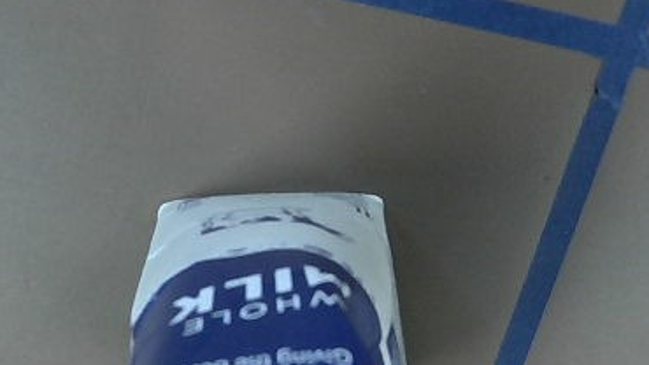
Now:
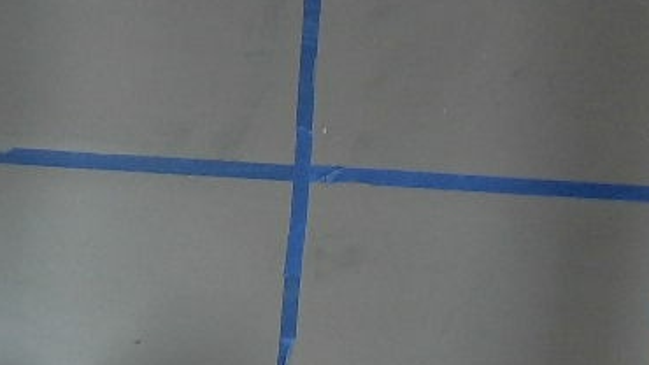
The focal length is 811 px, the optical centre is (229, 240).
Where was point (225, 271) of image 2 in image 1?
out of view
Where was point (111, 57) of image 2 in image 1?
out of view
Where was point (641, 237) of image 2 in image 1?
[516, 110]
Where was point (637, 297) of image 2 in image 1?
[488, 220]
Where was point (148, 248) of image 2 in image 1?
out of view
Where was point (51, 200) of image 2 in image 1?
out of view
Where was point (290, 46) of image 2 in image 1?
out of view
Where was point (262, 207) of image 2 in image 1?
out of view
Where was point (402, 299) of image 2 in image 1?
[54, 154]
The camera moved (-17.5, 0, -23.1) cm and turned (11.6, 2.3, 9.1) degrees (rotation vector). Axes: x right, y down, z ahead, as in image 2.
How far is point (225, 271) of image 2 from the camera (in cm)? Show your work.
Match in image 1: out of view, so can't triangulate
Estimated depth ≈ 49.4 cm
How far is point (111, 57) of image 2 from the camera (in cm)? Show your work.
Match in image 1: out of view, so can't triangulate
Estimated depth ≈ 47.7 cm
